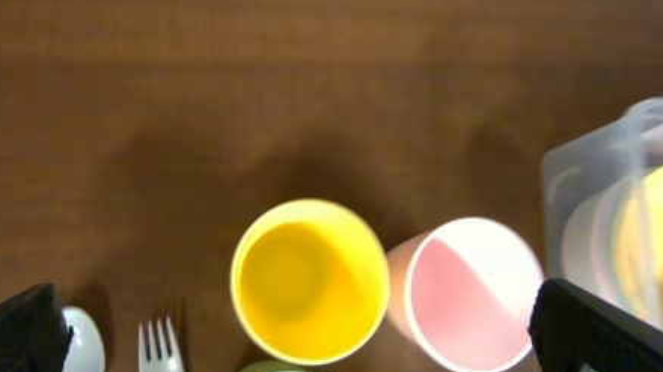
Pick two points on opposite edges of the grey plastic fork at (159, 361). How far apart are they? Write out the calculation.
Actual size ≈ 2.4 cm
Endpoints: (139, 361), (181, 361)
Apparent size = 181 - 139 = 42 px
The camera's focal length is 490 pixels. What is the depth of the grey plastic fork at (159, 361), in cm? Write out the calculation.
Distance = focal length * actual size / apparent size = 490 * 2.4 / 42 = 28.0 cm
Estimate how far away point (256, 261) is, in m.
0.31
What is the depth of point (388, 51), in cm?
37.1
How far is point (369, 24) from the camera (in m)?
0.37
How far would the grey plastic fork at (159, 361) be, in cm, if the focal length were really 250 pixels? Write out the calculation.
Distance = focal length * actual size / apparent size = 250 * 2.4 / 42 = 14.3 cm
